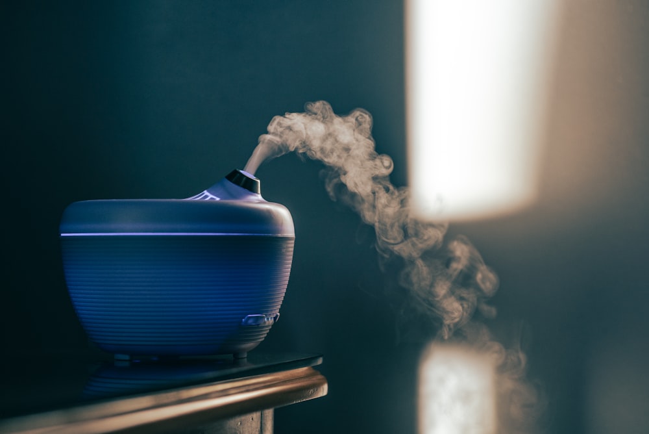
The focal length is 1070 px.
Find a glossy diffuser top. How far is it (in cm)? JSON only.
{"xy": [183, 213], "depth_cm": 76.5}
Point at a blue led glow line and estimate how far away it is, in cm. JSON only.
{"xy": [164, 234], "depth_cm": 76.1}
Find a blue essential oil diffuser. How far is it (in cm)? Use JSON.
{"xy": [178, 269], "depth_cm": 76.2}
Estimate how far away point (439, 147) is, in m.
0.970
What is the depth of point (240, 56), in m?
1.035
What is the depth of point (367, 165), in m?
0.989
